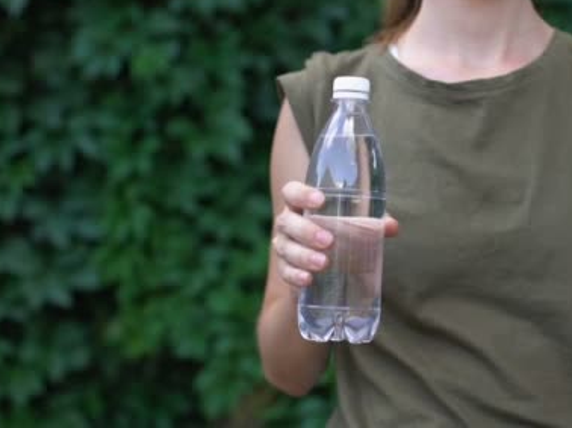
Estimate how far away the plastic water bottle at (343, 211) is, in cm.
223.4
